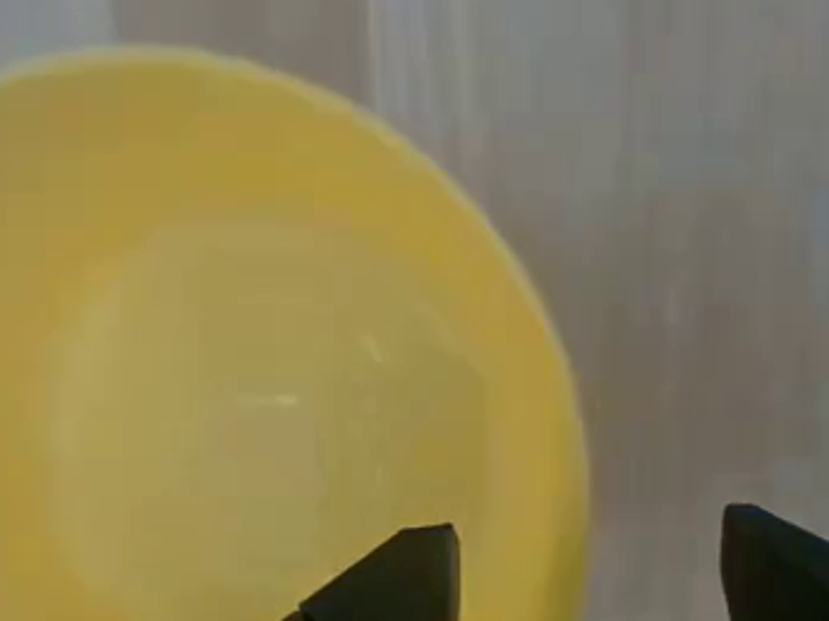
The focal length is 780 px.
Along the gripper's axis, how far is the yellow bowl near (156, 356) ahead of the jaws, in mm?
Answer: around 46 millimeters
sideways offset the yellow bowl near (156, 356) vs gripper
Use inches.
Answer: left 3.1 inches
